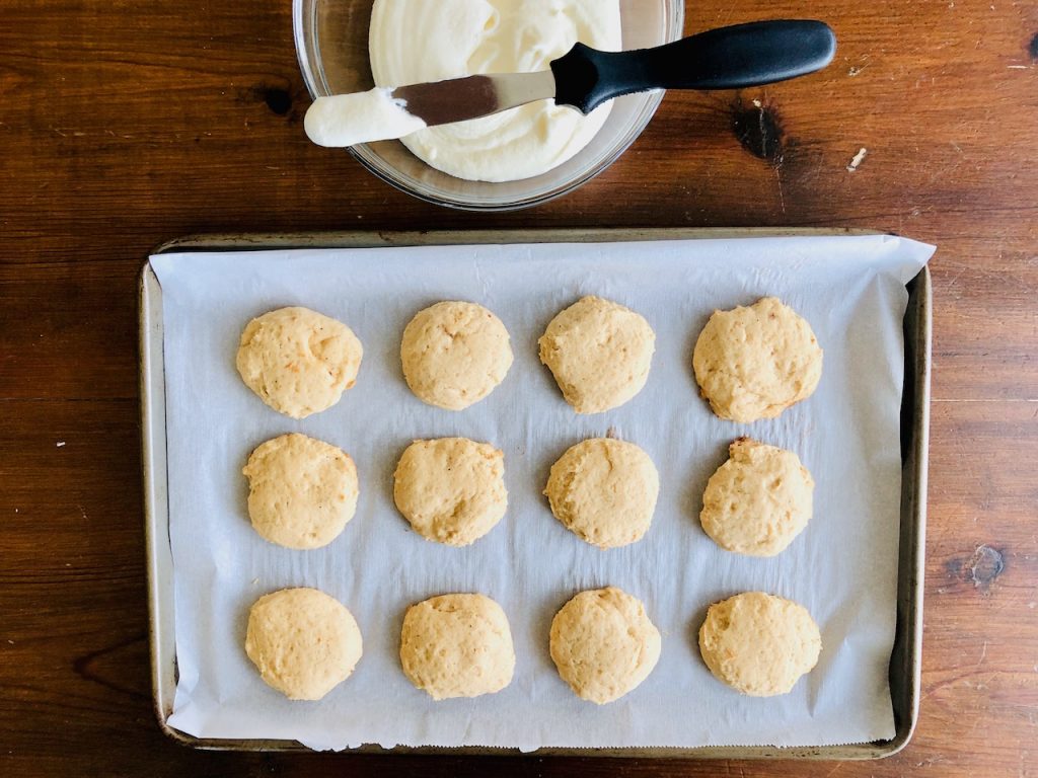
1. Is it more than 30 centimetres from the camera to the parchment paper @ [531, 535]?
yes
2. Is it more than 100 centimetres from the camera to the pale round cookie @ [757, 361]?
no
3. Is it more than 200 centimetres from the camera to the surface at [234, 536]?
no
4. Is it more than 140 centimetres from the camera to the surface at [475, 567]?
no
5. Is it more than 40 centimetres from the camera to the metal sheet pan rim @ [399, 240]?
yes
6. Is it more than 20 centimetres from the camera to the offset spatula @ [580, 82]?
yes
